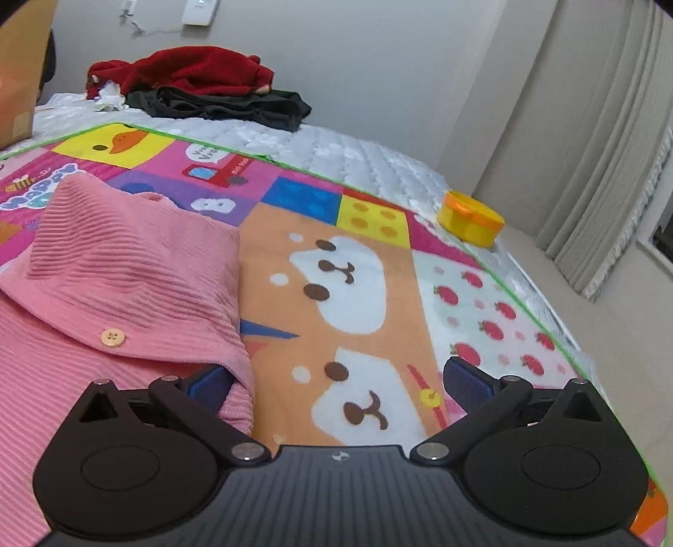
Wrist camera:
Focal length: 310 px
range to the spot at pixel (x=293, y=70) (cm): 101.1
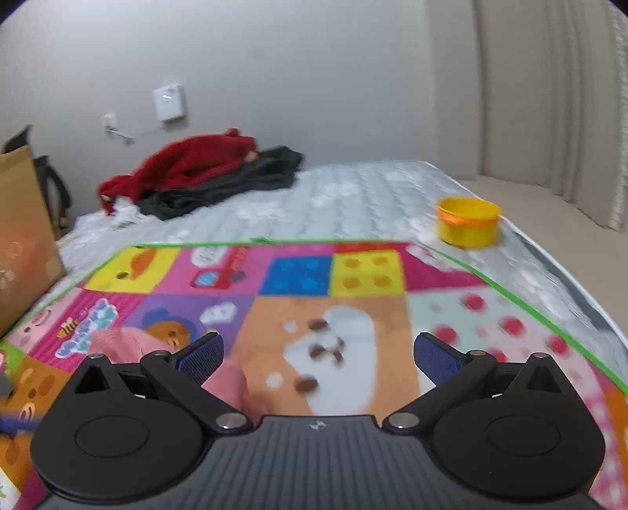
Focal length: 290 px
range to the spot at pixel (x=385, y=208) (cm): 64.7
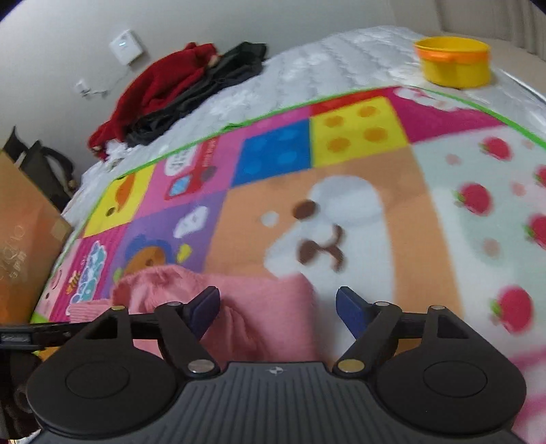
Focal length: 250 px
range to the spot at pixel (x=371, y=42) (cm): 51.3
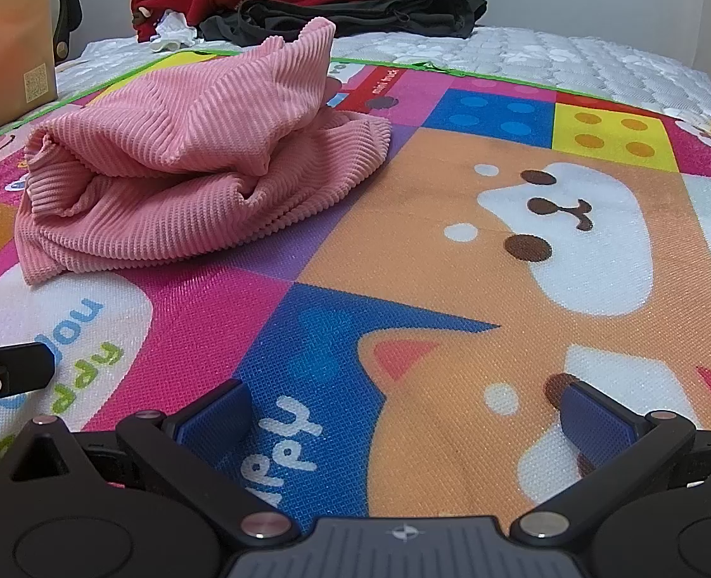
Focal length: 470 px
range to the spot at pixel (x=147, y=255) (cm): 20.1
